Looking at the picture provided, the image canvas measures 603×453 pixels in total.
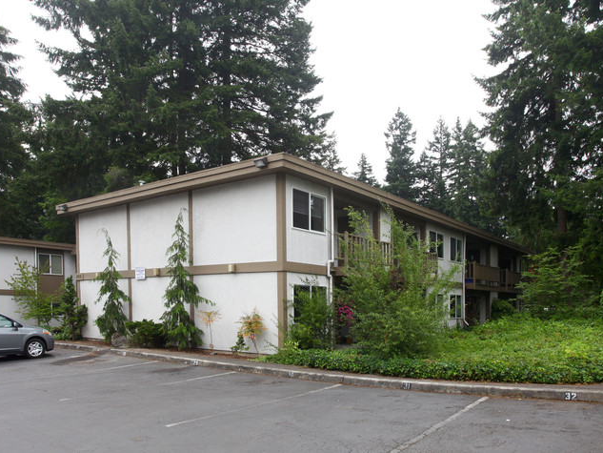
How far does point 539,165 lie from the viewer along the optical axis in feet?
91.6

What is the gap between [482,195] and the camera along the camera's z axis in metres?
30.5

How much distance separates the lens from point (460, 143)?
181ft

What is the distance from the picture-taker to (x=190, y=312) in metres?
15.8

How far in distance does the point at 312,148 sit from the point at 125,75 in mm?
11978

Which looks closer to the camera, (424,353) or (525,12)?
(424,353)

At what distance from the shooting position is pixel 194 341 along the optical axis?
15.6m

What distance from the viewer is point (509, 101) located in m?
28.6

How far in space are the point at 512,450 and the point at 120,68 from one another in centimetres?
2536

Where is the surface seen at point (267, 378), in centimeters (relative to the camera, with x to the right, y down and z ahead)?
(-78, 344, 1136)

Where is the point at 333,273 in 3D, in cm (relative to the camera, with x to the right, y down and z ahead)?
(104, 150, 1607)

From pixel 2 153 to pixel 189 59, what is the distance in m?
16.5

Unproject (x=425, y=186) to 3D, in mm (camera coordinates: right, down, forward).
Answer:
(13533, -4373, 54780)

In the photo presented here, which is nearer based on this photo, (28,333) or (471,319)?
(28,333)

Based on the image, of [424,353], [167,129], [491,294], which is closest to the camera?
[424,353]

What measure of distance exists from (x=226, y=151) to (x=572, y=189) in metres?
17.6

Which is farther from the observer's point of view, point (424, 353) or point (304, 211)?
point (304, 211)

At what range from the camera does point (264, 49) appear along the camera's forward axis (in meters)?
30.8

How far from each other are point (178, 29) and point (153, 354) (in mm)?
18818

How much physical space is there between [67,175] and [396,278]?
21606 millimetres

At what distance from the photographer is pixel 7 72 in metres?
36.4

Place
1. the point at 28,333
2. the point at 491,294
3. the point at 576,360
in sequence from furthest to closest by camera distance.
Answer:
the point at 491,294
the point at 28,333
the point at 576,360

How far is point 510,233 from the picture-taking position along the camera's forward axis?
54.7m
